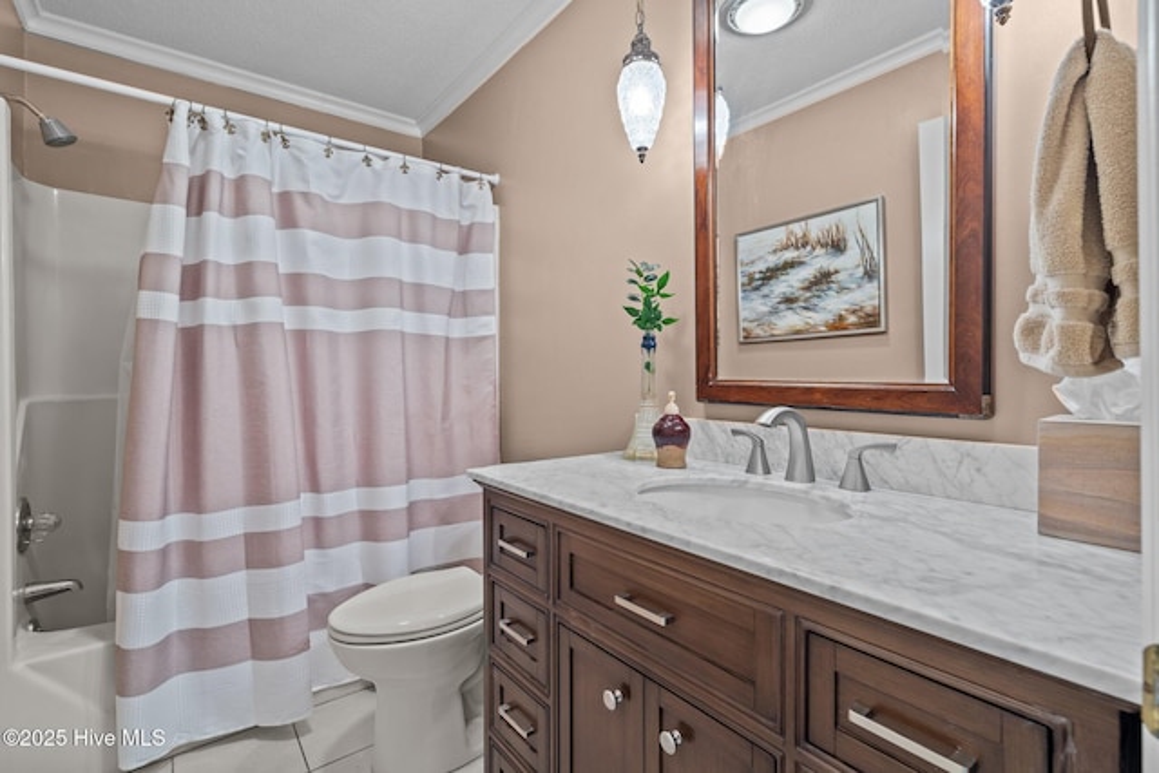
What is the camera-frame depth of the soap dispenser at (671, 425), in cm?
136.7
